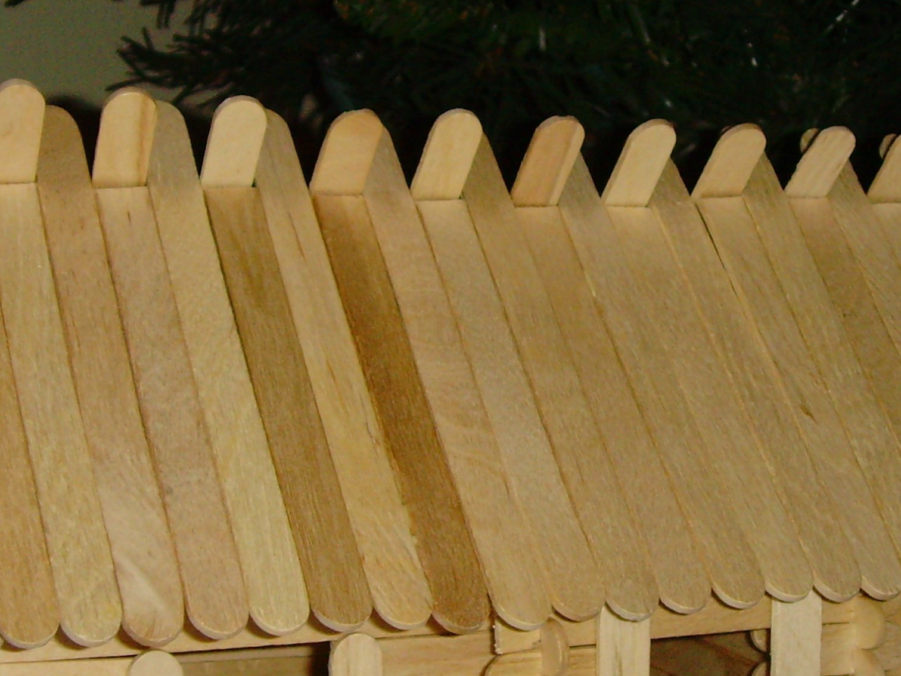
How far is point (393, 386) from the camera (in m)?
0.35
